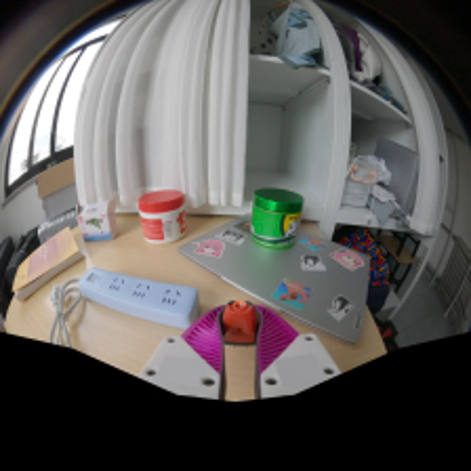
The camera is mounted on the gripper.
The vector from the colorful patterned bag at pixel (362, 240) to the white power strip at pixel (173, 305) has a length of 0.804 m.
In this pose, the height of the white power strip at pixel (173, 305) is 0.033 m.
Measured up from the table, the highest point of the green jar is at 0.103 m.
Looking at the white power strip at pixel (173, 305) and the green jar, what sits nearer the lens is the white power strip.
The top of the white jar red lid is 0.090 m above the table.
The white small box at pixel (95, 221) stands 0.078 m high.
